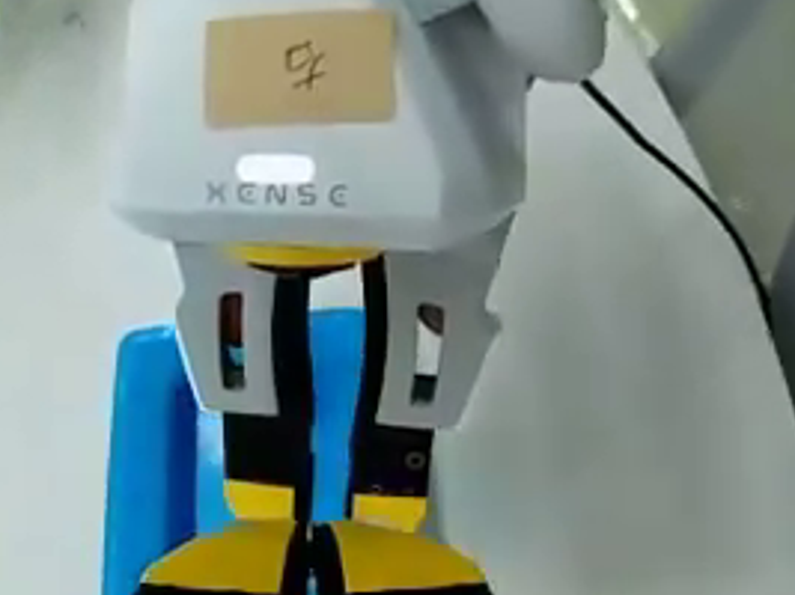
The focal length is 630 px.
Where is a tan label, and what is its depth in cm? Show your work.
Pixel: (290, 69)
Edge pixels: (206, 73), (393, 66)
Size in the image = √((393 − 206)² + (73 − 66)²) = 187 px
True size ≈ 2.5 cm
Depth = focal length × true size ÷ size in the image = 630 × 2.5 ÷ 187 = 8.4 cm
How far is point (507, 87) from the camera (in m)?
0.099
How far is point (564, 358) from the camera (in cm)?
30.3
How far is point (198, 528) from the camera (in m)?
0.285
